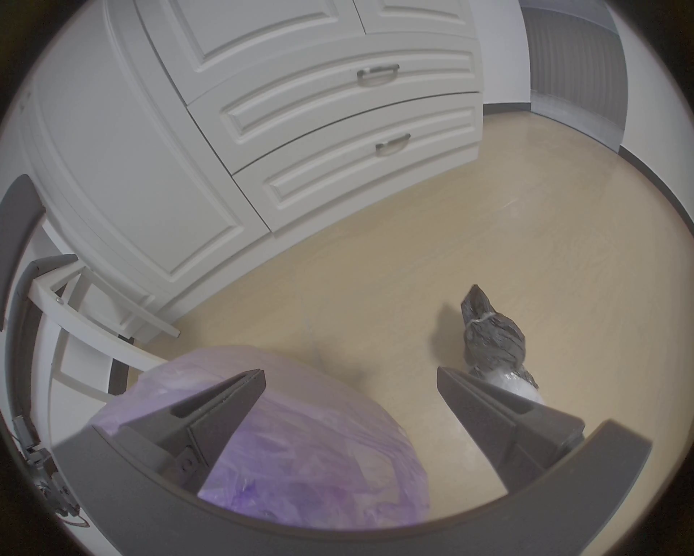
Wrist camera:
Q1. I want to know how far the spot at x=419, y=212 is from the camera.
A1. Depth: 47.7 centimetres.

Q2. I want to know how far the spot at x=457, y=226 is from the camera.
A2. Depth: 41.2 centimetres.

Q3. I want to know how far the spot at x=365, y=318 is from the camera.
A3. Depth: 35.5 centimetres.

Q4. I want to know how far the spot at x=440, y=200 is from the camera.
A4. Depth: 48.2 centimetres.

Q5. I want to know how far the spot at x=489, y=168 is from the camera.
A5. Depth: 51.6 centimetres.

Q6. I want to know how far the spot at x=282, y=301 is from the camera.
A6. Depth: 44.5 centimetres.

